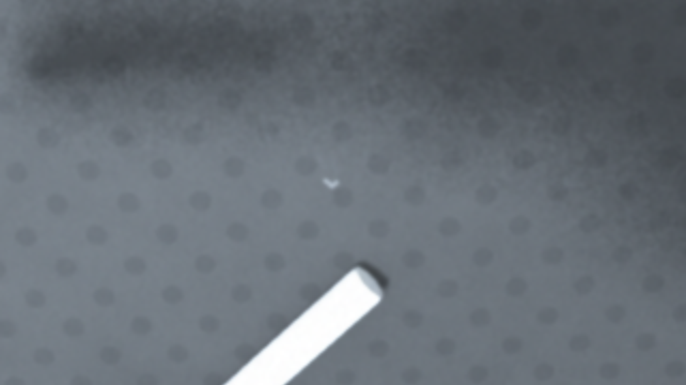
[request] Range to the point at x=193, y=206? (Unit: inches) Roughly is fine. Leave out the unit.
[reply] 7
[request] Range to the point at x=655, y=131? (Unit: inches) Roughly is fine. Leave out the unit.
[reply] 7
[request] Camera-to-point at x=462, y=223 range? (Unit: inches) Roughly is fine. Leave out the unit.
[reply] 7
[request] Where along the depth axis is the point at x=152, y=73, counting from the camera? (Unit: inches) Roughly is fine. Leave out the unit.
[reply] 7
